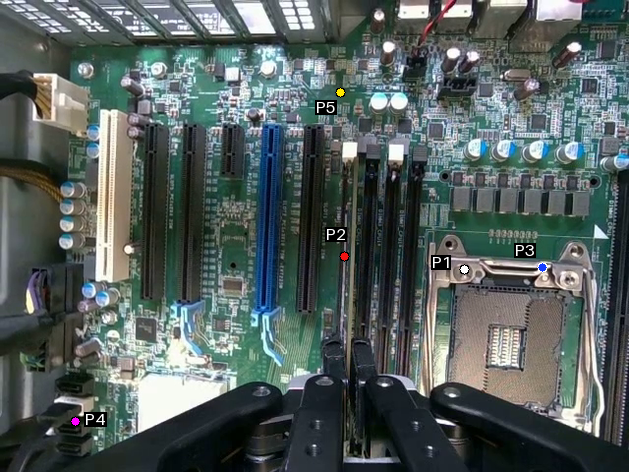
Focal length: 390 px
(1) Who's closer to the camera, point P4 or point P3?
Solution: point P3
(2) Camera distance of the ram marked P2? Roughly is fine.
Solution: about 0.19 m
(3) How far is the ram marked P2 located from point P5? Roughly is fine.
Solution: about 0.08 m
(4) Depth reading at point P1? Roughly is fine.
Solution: about 0.18 m
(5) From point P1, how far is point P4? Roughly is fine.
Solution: about 0.22 m
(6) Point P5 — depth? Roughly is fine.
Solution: about 0.19 m
